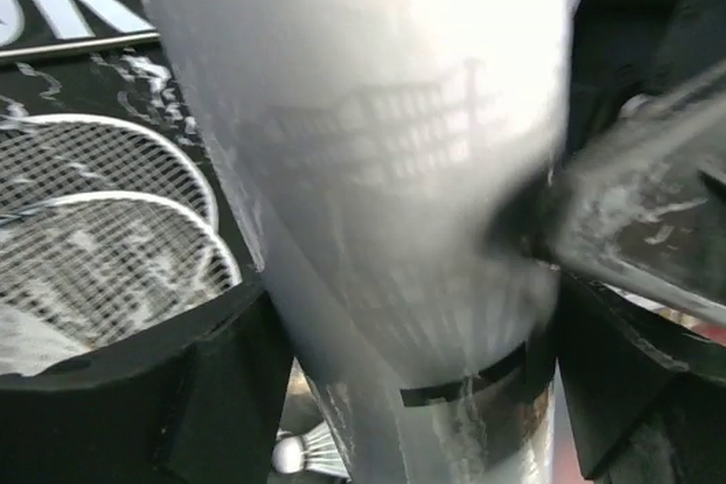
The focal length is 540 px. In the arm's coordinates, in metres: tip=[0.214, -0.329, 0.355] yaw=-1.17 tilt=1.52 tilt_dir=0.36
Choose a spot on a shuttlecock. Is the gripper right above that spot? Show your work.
Shuttlecock: at (309, 451)
Going straight down, the gripper lands at: (424, 272)
Gap right in the picture ≈ 0.136 m (measured in the arm's xy plane; from this camera angle, the point appears left of the landing spot)
Gap up in the picture ≈ 0.019 m (measured in the arm's xy plane; from this camera angle, the point appears below the landing spot)
Picture right, in the arm's axes = (cos(yaw), sin(yaw)) = (cos(-1.17), sin(-1.17)) = (0.390, -0.921)
Picture up, in the arm's axes = (-sin(yaw), cos(yaw)) = (0.921, 0.390)
Move = gap right × picture right + gap up × picture up = 0.136 × (0.390, -0.921) + 0.019 × (0.921, 0.390) = (0.071, -0.118) m
New position = tip + move = (0.214, -0.329) + (0.071, -0.118) = (0.285, -0.447) m
Length of the move = √(0.071² + (-0.118)²) = 0.138 m
Lined up (within 0.02 m)? 0.138 ≥ 0.02, so no
